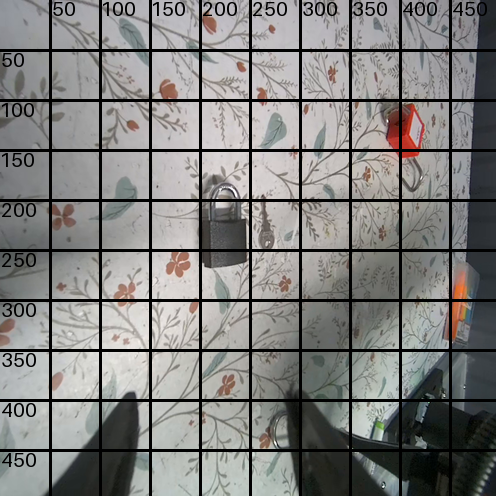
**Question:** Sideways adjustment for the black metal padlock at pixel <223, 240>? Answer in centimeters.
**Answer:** 0.9 centimetres right.

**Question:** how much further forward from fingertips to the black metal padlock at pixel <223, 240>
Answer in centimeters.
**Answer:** ~9.9 centimetres.

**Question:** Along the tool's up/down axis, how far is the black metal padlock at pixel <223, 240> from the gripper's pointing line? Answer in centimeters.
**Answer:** 1.3 centimetres up.

